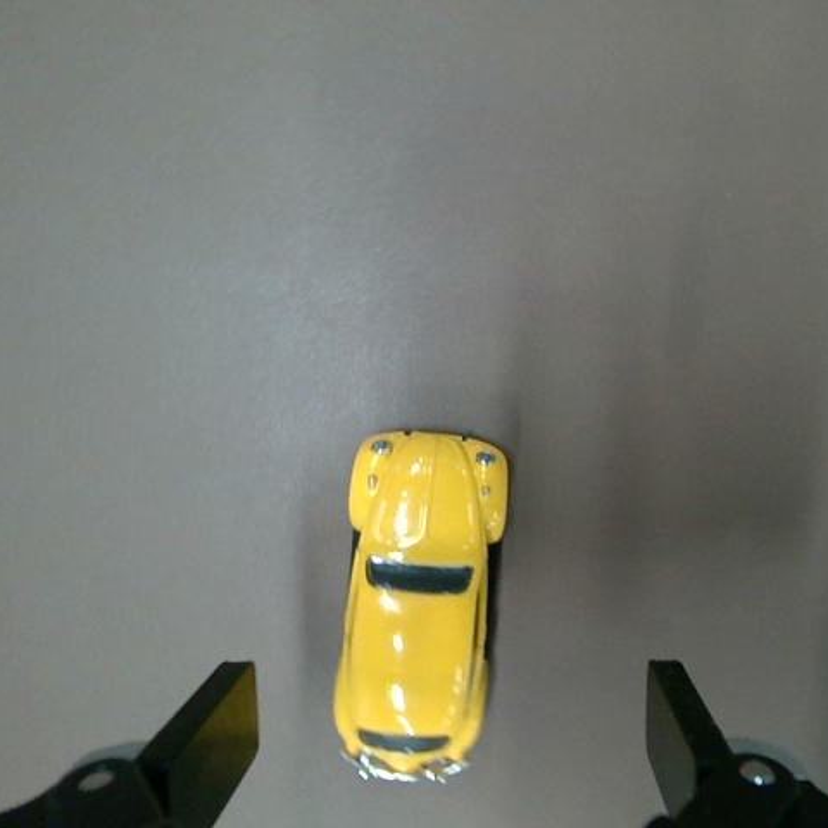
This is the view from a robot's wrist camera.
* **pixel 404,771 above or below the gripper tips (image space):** below
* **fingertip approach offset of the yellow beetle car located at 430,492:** 29 mm
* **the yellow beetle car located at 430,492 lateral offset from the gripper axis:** 8 mm to the left
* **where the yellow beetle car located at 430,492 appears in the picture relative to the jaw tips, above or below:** above
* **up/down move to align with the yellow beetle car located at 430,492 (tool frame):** 40 mm up
